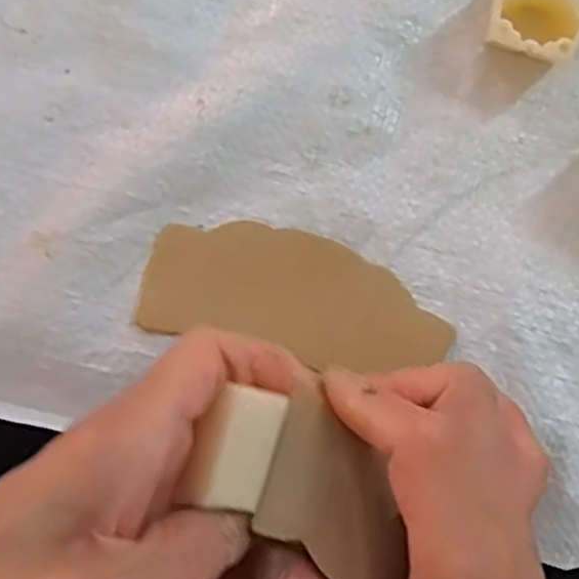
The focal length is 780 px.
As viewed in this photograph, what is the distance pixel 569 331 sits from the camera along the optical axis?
0.938 ft

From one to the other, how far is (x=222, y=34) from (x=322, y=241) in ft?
0.303

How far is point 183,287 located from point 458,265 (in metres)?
0.104

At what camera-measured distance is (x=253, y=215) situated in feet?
0.972

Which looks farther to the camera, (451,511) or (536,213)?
(536,213)

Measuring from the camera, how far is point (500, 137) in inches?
11.72

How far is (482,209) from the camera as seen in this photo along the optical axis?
294 millimetres

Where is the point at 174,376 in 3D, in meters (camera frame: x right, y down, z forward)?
(-0.031, 0.023, 0.211)

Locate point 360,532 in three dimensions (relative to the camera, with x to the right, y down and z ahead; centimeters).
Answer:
(2.0, 6.8, 22.1)

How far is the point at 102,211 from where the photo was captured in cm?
29.1

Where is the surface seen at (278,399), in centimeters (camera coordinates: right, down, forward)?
(-0.3, 3.0, 21.5)

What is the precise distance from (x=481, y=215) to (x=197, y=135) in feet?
0.368

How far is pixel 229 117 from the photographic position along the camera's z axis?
295mm

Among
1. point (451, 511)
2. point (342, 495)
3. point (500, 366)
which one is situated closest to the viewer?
point (451, 511)

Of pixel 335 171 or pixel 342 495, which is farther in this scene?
pixel 335 171

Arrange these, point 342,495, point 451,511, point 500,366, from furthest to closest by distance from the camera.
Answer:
point 500,366 > point 342,495 > point 451,511

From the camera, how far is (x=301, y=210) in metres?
0.295

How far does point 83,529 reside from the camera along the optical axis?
194 millimetres

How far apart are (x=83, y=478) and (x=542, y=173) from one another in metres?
0.202

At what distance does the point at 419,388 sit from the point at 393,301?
6.7 cm

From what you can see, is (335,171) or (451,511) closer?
(451,511)

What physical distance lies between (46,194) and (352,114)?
12.0 cm

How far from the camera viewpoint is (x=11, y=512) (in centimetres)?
19.0
